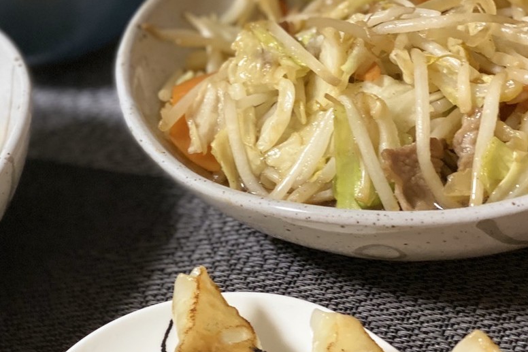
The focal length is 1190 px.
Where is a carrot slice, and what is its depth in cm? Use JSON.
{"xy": [184, 129], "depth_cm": 46.4}
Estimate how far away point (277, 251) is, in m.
0.454
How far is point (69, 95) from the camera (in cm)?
57.5
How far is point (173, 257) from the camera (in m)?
0.465
